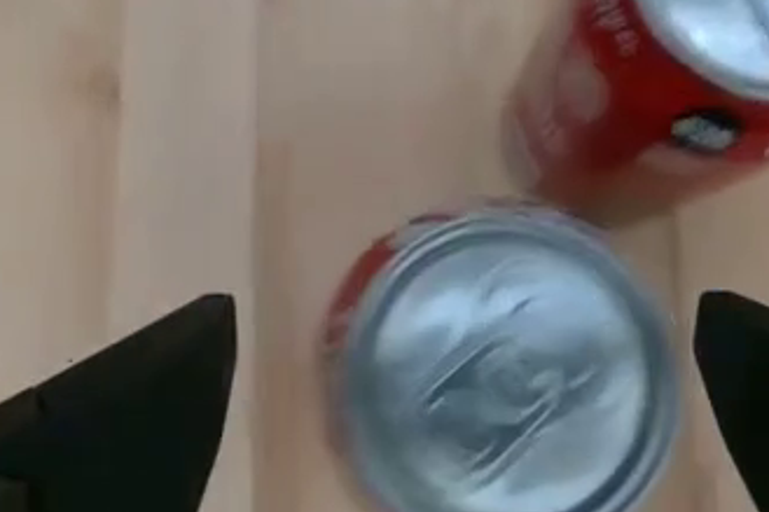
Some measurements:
When the red can at (723, 43) is spotted before the grey can at (499, 358) during a straight side-to-side glance across the photo, toward which side, left or right, is the glance moving? Answer: Left.
Suppose the image were accidentally flipped top-to-bottom. On which side of centre would the red can at (723, 43) then be, left or right? Answer: Right.
